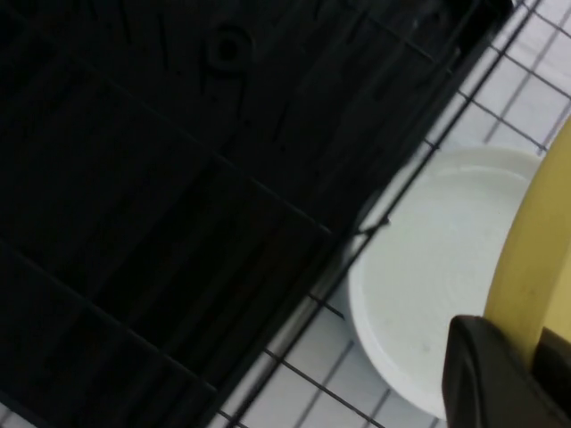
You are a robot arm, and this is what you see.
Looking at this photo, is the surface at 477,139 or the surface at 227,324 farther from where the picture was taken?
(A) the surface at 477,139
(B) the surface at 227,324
A
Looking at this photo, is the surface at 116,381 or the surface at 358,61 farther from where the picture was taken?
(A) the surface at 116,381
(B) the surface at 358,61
B
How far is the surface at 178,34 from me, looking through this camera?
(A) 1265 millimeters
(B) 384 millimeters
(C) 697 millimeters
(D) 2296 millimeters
B
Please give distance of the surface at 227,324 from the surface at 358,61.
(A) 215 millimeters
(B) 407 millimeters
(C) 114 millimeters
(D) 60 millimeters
A
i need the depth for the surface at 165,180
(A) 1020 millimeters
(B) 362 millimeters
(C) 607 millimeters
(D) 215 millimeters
B
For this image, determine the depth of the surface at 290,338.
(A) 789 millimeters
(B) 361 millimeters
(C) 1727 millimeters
B
